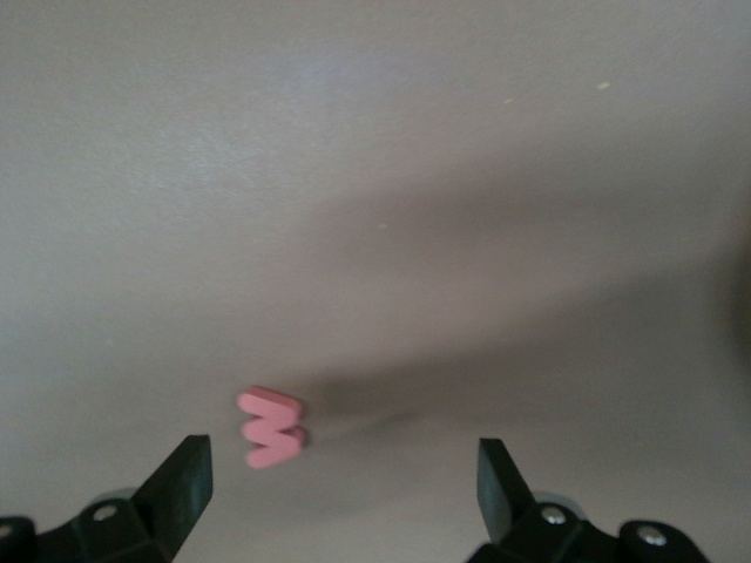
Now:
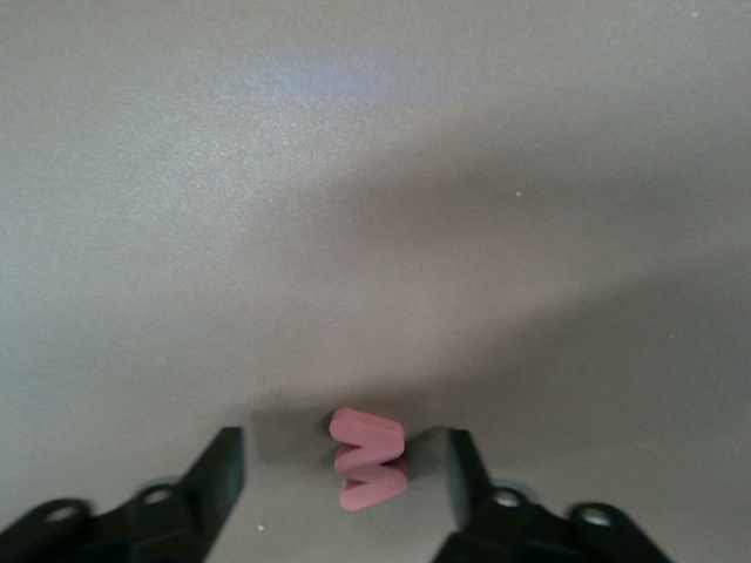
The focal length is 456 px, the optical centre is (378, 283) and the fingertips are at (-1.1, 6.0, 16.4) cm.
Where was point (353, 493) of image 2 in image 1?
[258, 454]
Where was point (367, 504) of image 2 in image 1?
[269, 464]
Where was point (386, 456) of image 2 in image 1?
[282, 425]
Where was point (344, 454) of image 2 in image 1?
[249, 423]
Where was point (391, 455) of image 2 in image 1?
[286, 425]
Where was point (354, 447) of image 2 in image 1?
[257, 417]
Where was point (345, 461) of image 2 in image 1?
[250, 428]
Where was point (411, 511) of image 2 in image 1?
[304, 473]
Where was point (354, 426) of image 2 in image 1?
[258, 401]
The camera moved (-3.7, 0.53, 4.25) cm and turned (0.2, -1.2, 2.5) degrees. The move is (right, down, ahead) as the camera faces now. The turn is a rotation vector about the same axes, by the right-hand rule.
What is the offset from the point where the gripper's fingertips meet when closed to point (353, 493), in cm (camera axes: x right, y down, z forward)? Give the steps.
Same point in image 1: (258, 454)
Lens distortion: small
Without the rotation = (258, 454) rotated by (-0.2, 1.2, -2.5) degrees = (276, 460)
Parallax in x = 276 − 353 = -77 px
Pixels from centre = 276 − 378 = -102 px
Depth = (focal length × move right − pixels from centre × move ahead) ÷ parallax = (456 × (-3.7) − (-102) × 4.25) ÷ (-77) = (-1687.2 − (-433.5)) ÷ (-77) = -1253.7 ÷ (-77) = 16.3 cm
Right of the camera = (x − centre x) × depth ÷ focal length = (353 − 378) × 16.3 ÷ 456 = -0.9 cm
Down from the camera = (y − centre y) × depth ÷ focal length = (493 − 283) × 16.3 ÷ 456 = 7.5 cm
From the fingertips = (right, down, depth) − fingertips = (-0.9, 7.5, 16.3) − (-1.1, 6.0, 16.4) = (0.2, 1.5, -0.1) cm
Between the fingers? maybe
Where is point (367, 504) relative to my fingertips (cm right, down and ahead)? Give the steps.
Same point in image 1: (269, 464)
Lens distortion: small
Without the rotation = (269, 464) rotated by (-0.2, 1.2, -2.5) degrees = (287, 469)
Parallax in x = 287 − 367 = -80 px
Pixels from centre = 287 − 378 = -91 px
Depth = (focal length × move right − pixels from centre × move ahead) ÷ parallax = (456 × (-3.7) − (-91) × 4.25) ÷ (-80) = (-1687.2 − (-386.75)) ÷ (-80) = -1300.45 ÷ (-80) = 16.3 cm
Right of the camera = (x − centre x) × depth ÷ focal length = (367 − 378) × 16.3 ÷ 456 = -0.4 cm
Down from the camera = (y − centre y) × depth ÷ focal length = (504 − 283) × 16.3 ÷ 456 = 7.9 cm
From the fingertips = (right, down, depth) − fingertips = (-0.4, 7.9, 16.3) − (-1.1, 6.0, 16.4) = (0.7, 1.9, -0.1) cm
Between the fingers? no
